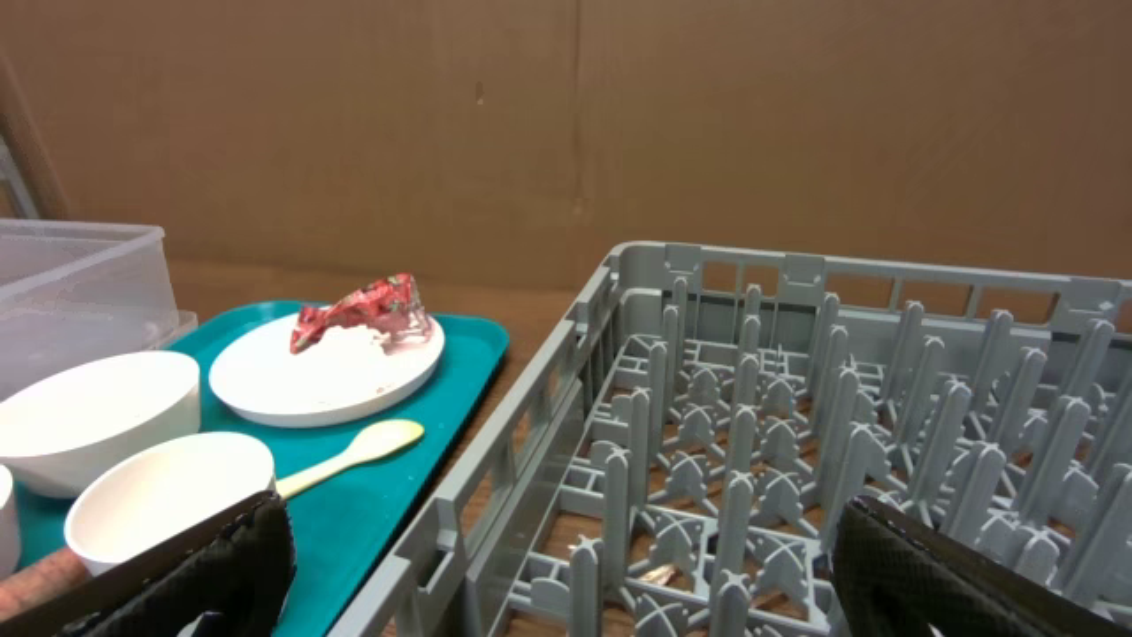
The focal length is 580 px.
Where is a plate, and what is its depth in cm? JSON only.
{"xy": [328, 386], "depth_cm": 46.1}
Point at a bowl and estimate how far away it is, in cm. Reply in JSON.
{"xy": [190, 476], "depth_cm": 26.3}
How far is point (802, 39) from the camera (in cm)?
49.1
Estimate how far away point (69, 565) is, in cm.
28.6
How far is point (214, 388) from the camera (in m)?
0.436
